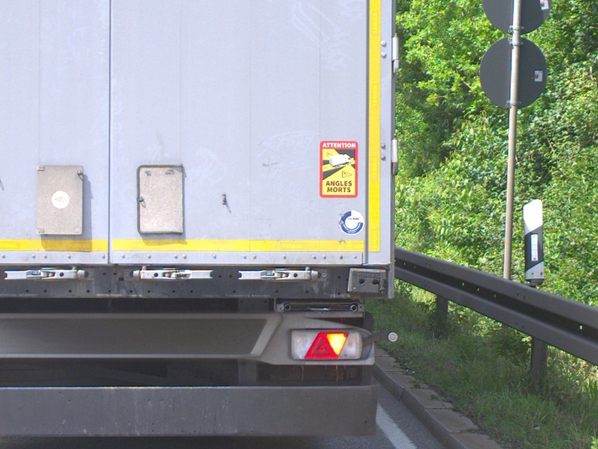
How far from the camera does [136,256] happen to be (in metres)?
7.51

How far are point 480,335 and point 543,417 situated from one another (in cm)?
504

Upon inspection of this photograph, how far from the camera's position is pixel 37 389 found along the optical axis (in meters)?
8.57

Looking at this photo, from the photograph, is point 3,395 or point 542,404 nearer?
point 3,395

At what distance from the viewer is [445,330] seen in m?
15.1

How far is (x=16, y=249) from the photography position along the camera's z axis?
24.5 ft

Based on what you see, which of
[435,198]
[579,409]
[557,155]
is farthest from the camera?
[435,198]

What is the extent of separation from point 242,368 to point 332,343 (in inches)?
25.6

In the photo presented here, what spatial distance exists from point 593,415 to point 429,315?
294 inches

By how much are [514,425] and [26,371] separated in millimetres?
3030

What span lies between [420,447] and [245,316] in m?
1.26

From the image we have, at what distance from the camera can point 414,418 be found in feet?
36.3

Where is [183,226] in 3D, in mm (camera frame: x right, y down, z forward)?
(-530, 10, 7824)

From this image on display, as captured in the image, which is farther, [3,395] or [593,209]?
[593,209]

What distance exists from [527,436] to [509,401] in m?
1.15

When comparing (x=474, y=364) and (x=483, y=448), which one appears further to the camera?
(x=474, y=364)

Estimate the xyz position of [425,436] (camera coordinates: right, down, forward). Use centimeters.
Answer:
(75, 126, 1027)

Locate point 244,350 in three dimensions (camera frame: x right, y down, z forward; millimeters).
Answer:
(-247, 568, 7746)

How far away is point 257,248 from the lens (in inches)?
298

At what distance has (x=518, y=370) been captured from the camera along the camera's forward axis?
40.7 feet

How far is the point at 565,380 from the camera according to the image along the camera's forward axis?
11077 mm

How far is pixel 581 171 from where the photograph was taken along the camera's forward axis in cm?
2036

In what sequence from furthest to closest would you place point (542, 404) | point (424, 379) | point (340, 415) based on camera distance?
point (424, 379)
point (542, 404)
point (340, 415)
